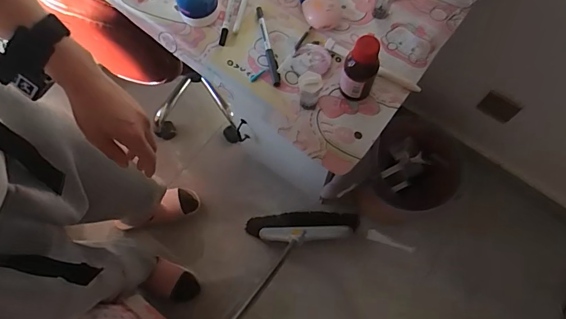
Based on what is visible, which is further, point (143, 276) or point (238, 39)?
point (143, 276)

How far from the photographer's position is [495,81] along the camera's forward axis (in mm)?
1095

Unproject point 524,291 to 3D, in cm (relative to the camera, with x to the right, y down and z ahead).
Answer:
(71.4, 39.1, 117.7)

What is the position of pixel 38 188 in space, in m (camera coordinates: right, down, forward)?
(-0.290, 0.034, 0.476)

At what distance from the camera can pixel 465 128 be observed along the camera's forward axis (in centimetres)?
120.4

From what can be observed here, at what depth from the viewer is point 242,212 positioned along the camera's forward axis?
1.260 m

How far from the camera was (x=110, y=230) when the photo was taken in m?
1.201

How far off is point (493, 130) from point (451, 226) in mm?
312

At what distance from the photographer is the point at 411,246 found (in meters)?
1.214

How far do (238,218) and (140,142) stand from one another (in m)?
0.826

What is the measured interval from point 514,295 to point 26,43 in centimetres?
132.9

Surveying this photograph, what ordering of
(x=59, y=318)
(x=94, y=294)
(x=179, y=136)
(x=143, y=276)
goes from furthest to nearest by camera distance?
1. (x=179, y=136)
2. (x=143, y=276)
3. (x=94, y=294)
4. (x=59, y=318)

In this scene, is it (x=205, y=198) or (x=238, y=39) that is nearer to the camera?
(x=238, y=39)

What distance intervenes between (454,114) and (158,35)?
0.919m

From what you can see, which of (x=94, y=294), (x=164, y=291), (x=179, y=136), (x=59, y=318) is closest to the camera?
(x=59, y=318)

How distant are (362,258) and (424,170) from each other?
333mm

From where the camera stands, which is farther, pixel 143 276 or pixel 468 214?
pixel 468 214

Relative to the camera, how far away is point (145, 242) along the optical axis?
1225 mm

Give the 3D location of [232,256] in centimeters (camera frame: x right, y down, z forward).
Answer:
(-15.6, 29.6, 122.8)

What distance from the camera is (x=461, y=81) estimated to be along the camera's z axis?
113.0cm

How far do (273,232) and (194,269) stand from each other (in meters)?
0.269

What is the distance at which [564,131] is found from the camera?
1094 millimetres

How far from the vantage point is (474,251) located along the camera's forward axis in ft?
3.966
